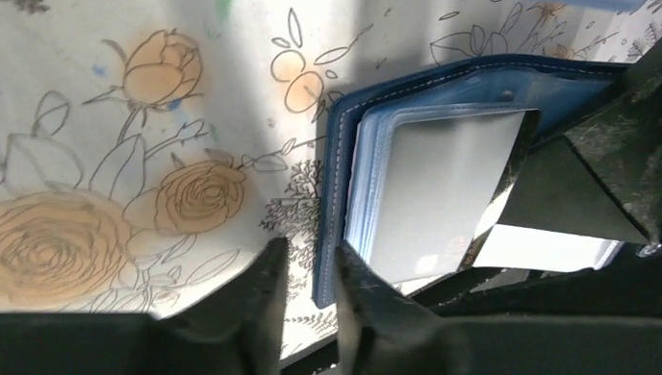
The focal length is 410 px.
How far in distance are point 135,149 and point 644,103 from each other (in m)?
0.149

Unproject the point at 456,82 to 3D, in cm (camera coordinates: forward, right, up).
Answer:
(13.7, 4.1, 3.4)

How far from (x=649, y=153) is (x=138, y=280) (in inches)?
6.67

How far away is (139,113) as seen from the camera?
0.096 metres

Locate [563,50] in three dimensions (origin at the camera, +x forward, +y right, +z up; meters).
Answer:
(0.172, 0.095, 0.056)

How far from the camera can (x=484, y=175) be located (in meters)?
0.155

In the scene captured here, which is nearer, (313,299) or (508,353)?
(508,353)

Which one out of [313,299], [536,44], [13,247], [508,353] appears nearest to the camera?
[508,353]

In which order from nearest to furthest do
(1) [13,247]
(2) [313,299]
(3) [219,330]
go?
(3) [219,330] < (1) [13,247] < (2) [313,299]

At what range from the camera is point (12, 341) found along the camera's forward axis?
0.031 m

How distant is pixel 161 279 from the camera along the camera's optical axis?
129mm

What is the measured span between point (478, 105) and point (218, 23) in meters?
0.087

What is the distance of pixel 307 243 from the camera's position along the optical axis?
15.8 cm

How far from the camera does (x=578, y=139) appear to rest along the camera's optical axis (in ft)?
0.471

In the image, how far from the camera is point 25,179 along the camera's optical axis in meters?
0.091

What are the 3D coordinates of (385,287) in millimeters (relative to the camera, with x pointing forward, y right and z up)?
(102, 13, -25)

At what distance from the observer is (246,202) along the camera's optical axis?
0.130 meters

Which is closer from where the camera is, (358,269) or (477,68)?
(358,269)

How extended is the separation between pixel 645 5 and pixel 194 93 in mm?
198

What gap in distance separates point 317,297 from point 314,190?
0.060 m

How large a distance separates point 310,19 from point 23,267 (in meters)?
0.098

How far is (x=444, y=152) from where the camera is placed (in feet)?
0.468

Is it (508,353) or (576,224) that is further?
(576,224)
